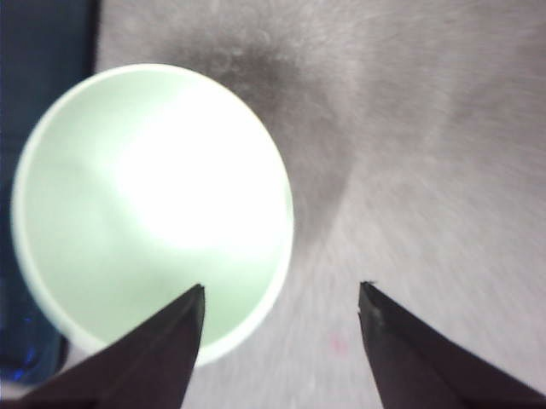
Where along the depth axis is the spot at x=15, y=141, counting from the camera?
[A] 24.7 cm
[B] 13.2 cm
[A]
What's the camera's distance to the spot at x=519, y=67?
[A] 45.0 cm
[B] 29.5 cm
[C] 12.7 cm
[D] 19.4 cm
[D]
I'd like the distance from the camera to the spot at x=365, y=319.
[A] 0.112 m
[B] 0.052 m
[A]
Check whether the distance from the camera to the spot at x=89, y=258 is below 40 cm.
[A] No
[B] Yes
[B]
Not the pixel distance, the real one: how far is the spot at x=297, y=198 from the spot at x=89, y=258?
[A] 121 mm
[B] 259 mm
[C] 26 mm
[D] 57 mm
[A]
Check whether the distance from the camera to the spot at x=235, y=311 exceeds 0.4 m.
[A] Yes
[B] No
[B]
